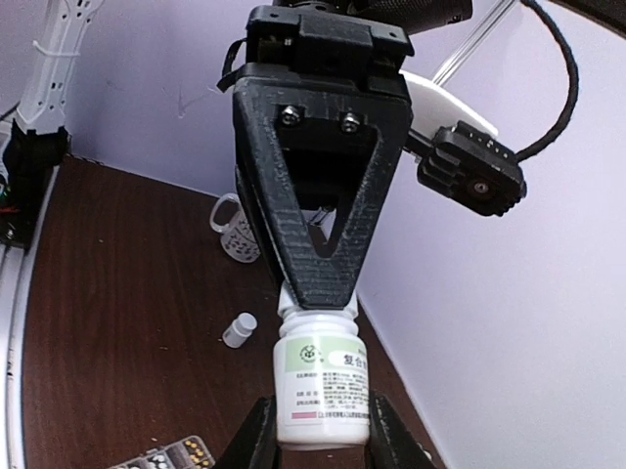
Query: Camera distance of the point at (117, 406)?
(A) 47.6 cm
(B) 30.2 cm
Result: (B) 30.2 cm
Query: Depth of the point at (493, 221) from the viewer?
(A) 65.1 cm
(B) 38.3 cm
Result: (A) 65.1 cm
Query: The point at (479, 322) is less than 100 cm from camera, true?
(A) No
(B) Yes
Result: (B) Yes
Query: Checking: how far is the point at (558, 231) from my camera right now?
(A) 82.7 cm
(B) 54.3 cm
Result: (B) 54.3 cm
